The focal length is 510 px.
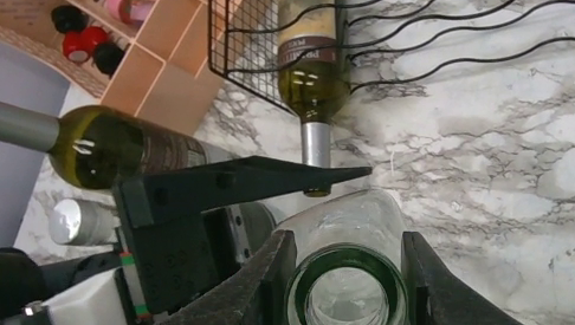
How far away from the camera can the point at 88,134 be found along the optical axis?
1.448ft

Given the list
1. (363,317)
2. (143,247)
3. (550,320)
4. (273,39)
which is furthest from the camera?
(273,39)

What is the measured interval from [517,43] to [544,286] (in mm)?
228

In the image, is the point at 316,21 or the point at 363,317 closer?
the point at 363,317

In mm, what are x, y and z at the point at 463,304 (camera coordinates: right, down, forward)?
(31, 25, 86)

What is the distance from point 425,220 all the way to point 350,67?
7.45 inches

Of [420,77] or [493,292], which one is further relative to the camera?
[420,77]

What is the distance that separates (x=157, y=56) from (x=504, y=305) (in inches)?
18.48

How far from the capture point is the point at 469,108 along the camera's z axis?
0.48 m

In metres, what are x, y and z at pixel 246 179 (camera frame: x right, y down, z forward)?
(-0.019, 0.008, 0.258)

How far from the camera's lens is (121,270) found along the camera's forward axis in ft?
0.81

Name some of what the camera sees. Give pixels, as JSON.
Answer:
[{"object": "dark labelled bottle", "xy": [311, 20]}]

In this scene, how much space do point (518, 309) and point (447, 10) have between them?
0.30 meters

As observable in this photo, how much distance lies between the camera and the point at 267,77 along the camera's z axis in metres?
0.62

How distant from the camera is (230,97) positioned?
64.3cm

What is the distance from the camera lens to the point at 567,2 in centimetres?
44.7

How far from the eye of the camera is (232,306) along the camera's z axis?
0.302ft

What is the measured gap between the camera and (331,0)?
512 millimetres
